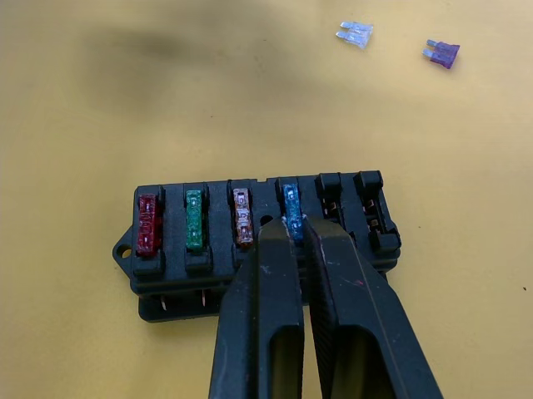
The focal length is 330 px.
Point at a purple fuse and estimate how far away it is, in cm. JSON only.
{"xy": [442, 53], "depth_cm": 18.4}
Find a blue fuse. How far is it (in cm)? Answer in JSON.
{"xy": [291, 202], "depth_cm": 11.4}
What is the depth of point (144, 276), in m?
0.10
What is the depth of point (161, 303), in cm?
11.1
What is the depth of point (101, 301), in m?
0.12
